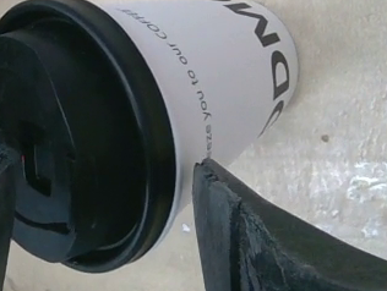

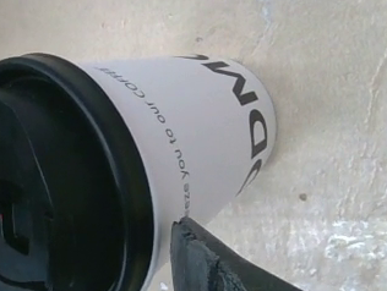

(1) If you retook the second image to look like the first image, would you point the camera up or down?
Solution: Down
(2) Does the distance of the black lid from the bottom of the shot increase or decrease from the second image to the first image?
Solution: Increase
